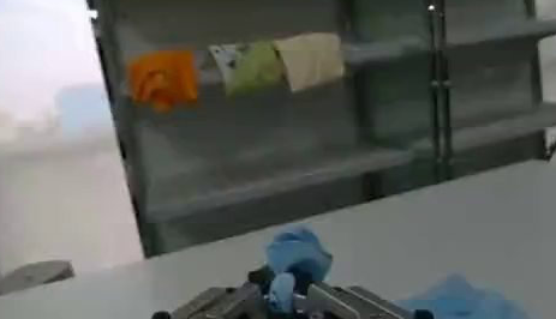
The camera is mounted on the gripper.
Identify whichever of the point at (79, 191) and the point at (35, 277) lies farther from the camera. The point at (79, 191), I'd say.
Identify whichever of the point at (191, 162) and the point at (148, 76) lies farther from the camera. The point at (191, 162), I'd say.
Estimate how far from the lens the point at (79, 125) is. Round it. Approximately 5 ft.
